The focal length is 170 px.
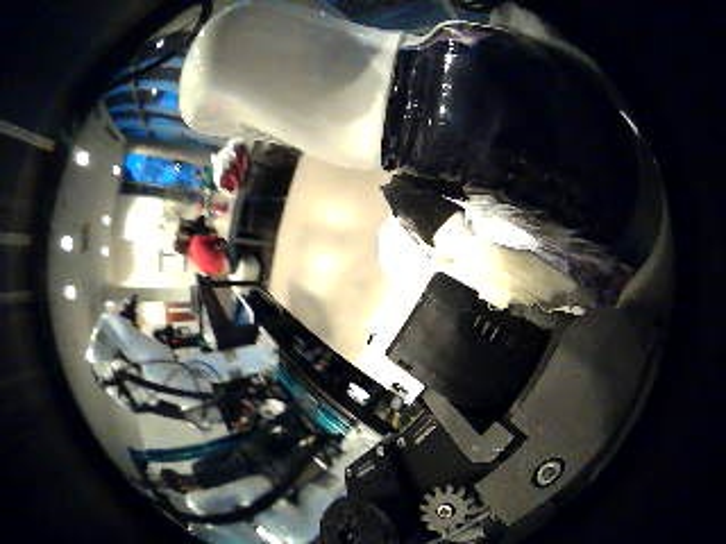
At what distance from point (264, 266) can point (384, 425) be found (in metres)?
2.096

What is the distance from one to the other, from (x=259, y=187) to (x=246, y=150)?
1.174m

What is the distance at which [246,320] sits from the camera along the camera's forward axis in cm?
88.0

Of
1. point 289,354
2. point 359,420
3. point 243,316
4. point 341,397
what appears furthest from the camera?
point 243,316

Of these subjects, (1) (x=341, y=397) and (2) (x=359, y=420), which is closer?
(2) (x=359, y=420)

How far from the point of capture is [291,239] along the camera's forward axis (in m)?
0.565

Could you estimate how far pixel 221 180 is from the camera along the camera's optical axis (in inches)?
40.01

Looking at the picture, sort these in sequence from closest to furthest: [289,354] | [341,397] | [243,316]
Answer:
[341,397]
[289,354]
[243,316]

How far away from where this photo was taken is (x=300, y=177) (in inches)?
22.20

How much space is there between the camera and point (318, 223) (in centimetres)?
48.7

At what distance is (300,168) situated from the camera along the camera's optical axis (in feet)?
1.864

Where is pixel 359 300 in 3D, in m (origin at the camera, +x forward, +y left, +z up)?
(0.393, 0.005, -0.074)

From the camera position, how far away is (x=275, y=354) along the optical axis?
50.4 cm

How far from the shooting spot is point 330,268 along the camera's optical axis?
17.70 inches

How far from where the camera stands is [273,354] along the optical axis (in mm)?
505

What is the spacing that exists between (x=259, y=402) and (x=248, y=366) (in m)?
0.202

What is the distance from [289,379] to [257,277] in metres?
1.827

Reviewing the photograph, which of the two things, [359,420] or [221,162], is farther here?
[221,162]

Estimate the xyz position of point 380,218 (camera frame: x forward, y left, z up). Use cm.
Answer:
(37.3, -4.0, 11.1)

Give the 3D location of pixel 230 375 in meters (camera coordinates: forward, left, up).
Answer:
(0.384, 0.401, -0.326)

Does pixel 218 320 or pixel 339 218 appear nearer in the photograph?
pixel 339 218

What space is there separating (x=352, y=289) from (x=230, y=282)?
1295mm

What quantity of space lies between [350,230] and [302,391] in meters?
0.483
